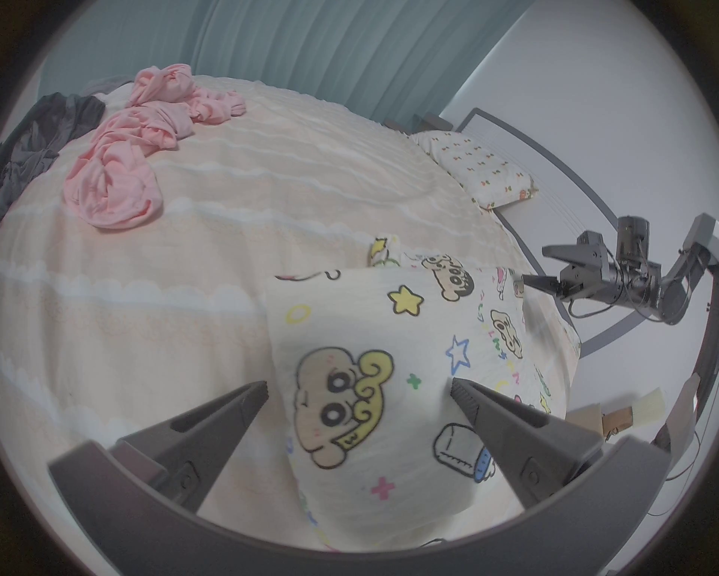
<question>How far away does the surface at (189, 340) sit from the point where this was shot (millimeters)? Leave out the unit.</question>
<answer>81</answer>
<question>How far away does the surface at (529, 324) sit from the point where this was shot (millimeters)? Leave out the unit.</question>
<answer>307</answer>
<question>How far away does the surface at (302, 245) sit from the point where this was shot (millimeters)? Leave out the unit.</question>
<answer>145</answer>
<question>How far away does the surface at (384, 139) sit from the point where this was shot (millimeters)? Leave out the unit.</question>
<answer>621</answer>
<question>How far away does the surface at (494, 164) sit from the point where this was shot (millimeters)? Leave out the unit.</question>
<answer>733</answer>
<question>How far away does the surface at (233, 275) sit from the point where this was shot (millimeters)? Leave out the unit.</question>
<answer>109</answer>
